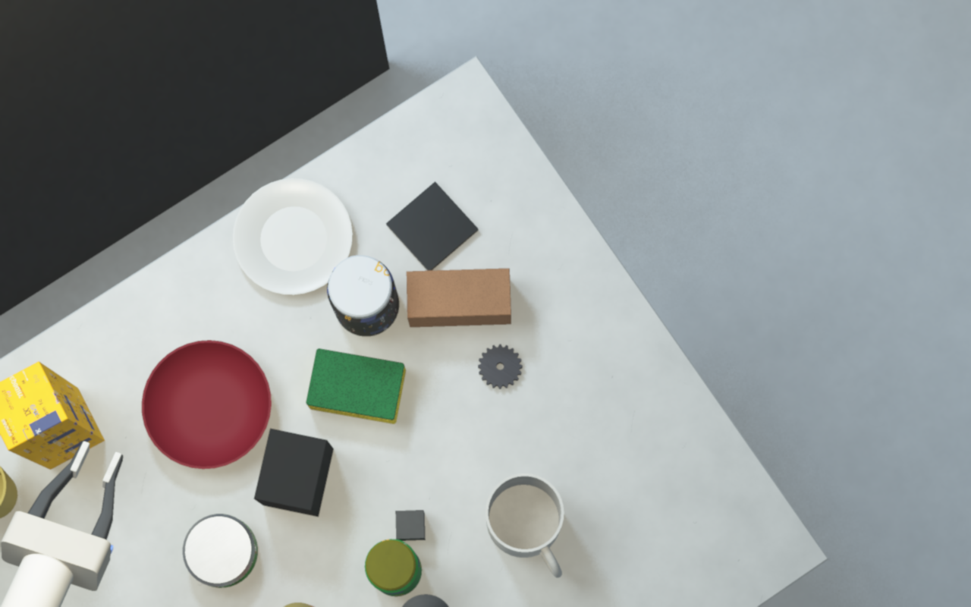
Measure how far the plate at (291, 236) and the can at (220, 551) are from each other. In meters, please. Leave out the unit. 0.39
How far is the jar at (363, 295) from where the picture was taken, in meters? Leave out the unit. 2.08
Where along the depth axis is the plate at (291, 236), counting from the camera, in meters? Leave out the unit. 2.21
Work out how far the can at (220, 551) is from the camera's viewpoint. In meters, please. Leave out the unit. 2.11
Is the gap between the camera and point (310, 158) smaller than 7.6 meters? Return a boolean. true
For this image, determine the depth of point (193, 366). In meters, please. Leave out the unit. 2.18
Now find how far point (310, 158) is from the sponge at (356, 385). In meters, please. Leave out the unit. 1.01
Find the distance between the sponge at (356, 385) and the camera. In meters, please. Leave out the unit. 2.14
